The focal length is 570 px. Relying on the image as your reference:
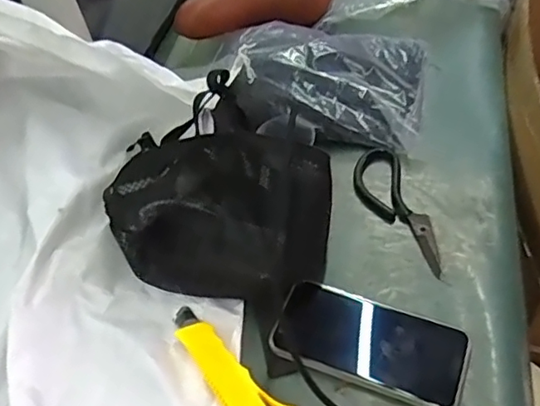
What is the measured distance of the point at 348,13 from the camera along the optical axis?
793 millimetres

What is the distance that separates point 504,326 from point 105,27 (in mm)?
824

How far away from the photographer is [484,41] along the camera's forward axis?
2.527ft

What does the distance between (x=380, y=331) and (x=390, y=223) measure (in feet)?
0.429

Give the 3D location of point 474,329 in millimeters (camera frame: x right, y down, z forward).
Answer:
(179, 110, 495)

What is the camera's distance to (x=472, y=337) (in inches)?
19.30

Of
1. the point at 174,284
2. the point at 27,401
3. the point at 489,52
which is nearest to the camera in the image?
the point at 27,401

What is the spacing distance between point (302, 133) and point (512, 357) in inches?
12.57

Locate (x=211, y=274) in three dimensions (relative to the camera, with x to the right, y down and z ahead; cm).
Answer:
(-5.4, 6.6, 52.4)

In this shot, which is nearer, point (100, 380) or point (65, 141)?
point (100, 380)

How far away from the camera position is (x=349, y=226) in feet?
1.942

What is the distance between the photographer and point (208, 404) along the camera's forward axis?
47.4 centimetres

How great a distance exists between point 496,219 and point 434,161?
0.095 metres

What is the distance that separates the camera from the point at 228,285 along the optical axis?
1.728ft

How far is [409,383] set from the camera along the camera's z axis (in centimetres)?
46.4

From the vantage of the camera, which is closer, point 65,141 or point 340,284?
point 340,284

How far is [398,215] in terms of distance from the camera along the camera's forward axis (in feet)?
1.930

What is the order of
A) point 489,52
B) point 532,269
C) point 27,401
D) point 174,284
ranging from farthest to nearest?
1. point 489,52
2. point 532,269
3. point 174,284
4. point 27,401

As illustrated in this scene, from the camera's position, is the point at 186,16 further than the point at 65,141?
Yes

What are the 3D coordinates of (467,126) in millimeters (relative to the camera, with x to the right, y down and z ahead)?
(229, -89, 658)

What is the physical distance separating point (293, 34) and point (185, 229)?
0.338 metres

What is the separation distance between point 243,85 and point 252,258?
25.2 centimetres

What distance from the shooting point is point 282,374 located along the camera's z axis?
49.6 cm
